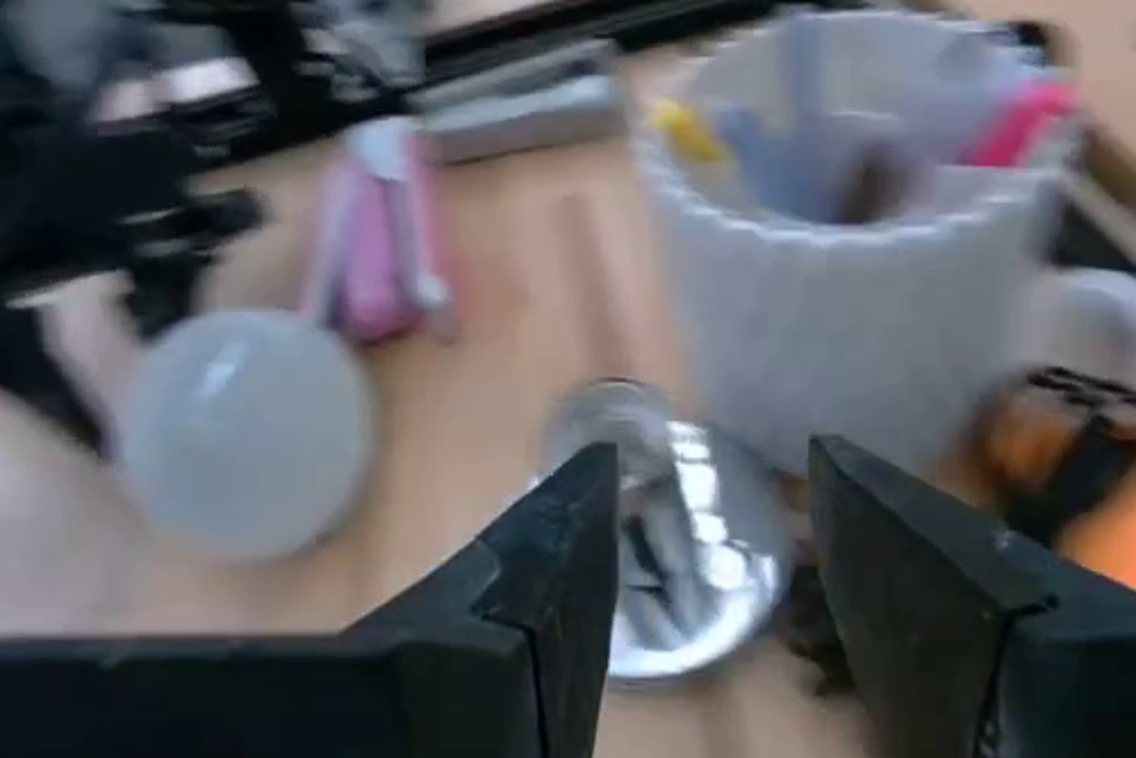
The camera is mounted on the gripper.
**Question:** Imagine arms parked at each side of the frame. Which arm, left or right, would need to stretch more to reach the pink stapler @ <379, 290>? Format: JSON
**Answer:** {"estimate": "right"}

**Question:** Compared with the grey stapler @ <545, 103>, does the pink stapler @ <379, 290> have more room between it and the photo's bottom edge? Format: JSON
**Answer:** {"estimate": "no"}

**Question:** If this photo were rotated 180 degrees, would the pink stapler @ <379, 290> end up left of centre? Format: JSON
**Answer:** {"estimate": "no"}

